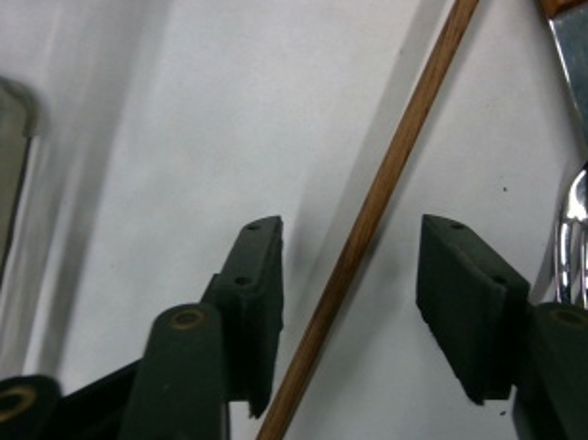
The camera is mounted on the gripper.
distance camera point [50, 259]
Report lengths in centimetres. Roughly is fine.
13 centimetres
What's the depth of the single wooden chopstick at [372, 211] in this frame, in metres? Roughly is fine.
0.12 metres
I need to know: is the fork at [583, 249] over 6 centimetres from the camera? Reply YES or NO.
YES
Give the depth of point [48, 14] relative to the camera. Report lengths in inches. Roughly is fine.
5 inches
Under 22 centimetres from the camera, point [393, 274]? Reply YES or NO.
YES
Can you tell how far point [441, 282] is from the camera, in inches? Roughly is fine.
3 inches
